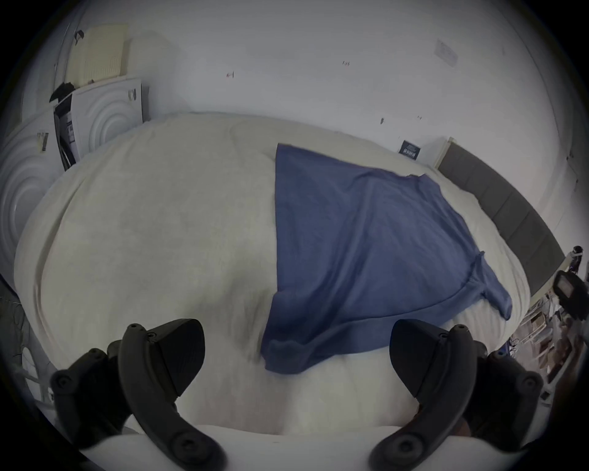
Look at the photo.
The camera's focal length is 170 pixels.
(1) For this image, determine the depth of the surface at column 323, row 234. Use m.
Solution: 0.252
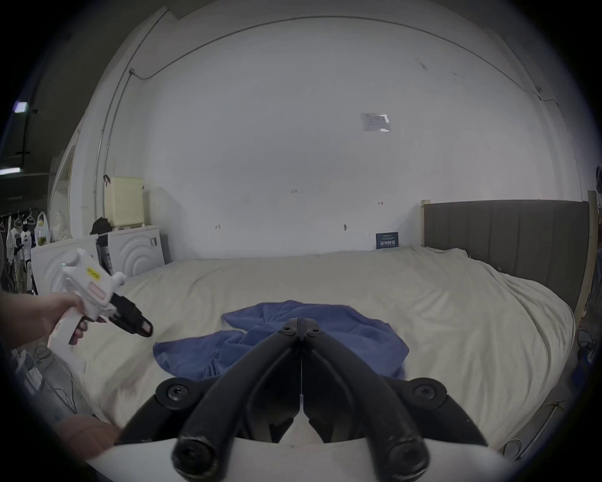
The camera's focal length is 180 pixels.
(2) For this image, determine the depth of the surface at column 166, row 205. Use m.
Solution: 1.352
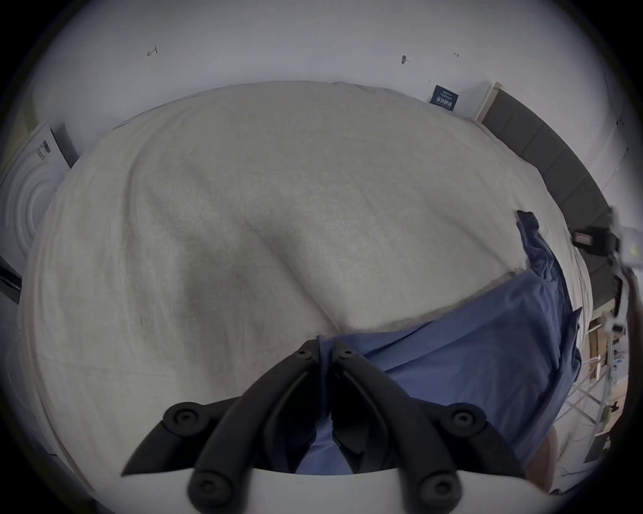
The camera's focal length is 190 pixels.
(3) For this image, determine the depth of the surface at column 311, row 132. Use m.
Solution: 0.277
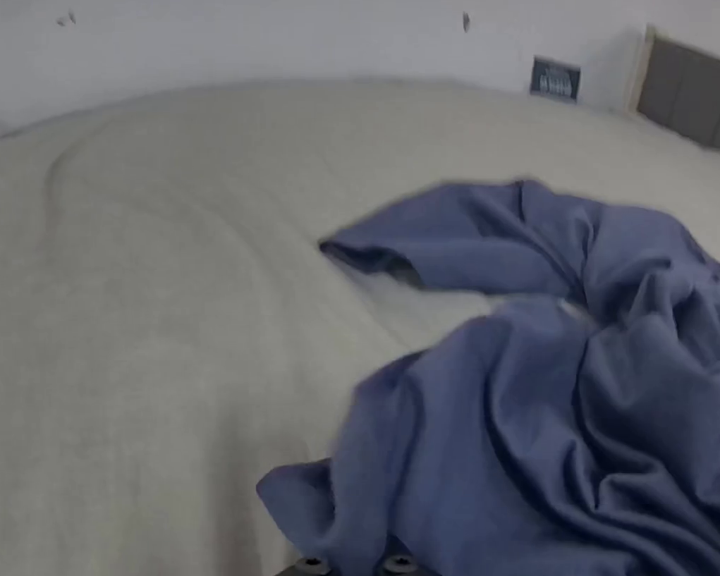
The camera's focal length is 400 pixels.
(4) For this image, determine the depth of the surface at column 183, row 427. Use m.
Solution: 0.165
